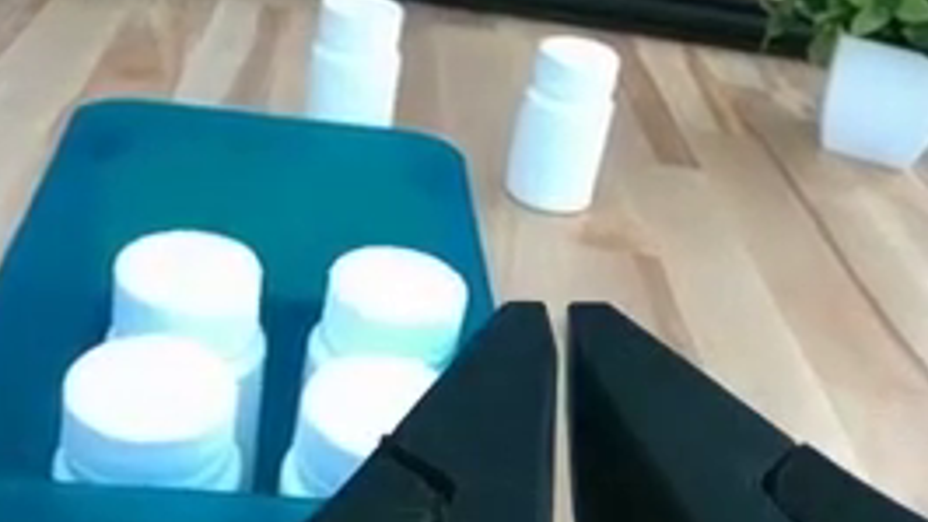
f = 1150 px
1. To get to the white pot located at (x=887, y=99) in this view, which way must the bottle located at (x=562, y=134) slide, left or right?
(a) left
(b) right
b
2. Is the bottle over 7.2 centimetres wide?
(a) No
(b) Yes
a
